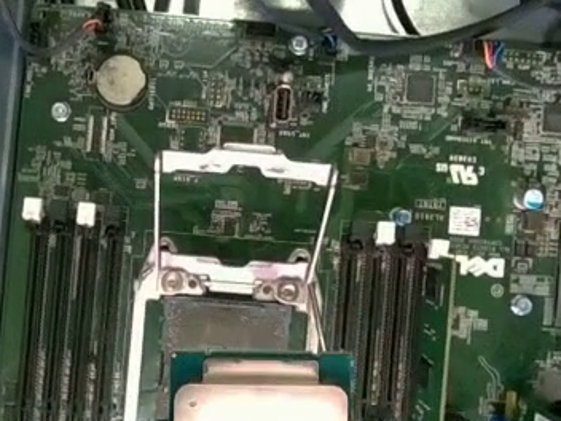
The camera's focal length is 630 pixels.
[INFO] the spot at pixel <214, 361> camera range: 16 cm.
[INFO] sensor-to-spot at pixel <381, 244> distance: 25 cm.
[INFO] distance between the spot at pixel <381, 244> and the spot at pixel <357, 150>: 4 cm.
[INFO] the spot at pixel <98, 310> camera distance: 25 cm.
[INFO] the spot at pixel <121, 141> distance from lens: 26 cm.
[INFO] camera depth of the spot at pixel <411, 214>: 27 cm.
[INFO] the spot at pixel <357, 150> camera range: 26 cm.
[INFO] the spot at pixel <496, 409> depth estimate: 27 cm.
